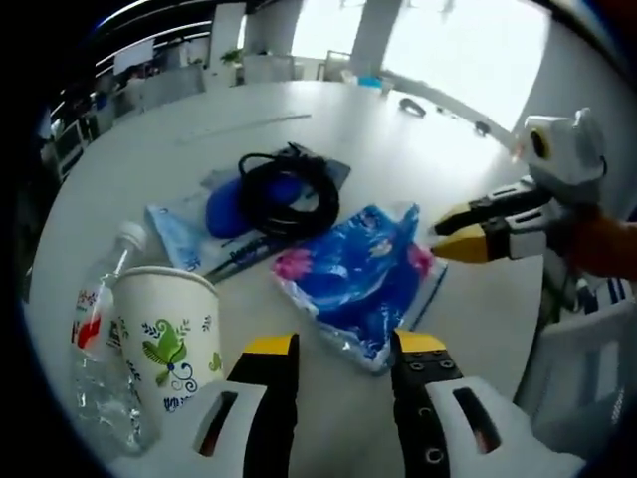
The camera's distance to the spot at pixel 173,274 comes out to 8.3 centimeters.
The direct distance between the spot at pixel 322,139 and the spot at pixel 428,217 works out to 22.5 centimeters.
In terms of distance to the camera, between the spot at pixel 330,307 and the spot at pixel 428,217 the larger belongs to the spot at pixel 428,217.
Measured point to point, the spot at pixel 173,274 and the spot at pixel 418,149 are 47.8 centimeters apart.
